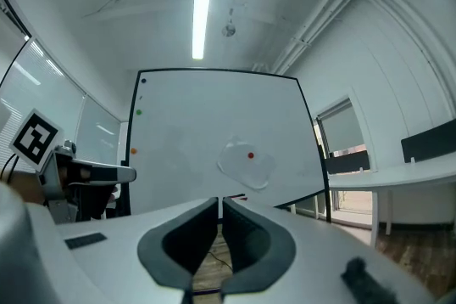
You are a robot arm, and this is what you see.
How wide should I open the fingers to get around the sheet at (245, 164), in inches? approx. 8.0in
